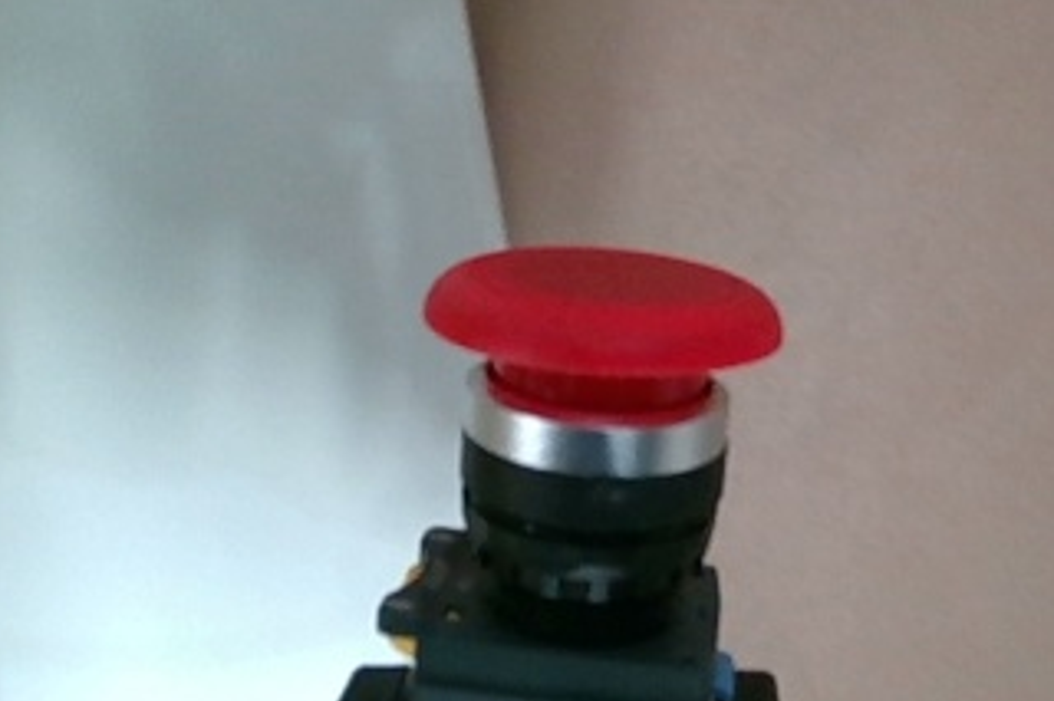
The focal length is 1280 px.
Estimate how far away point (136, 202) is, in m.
0.21
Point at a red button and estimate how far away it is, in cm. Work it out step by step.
Pixel: (591, 330)
Edge pixels: (439, 334), (778, 334)
Size in the image = 778 - 439 = 339 px
Physical size: about 3.6 cm
Distance = focal length * physical size / size in the image = 1280 * 3.6 / 339 = 13.6 cm
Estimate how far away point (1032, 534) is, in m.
0.39
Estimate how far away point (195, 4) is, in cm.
20.6
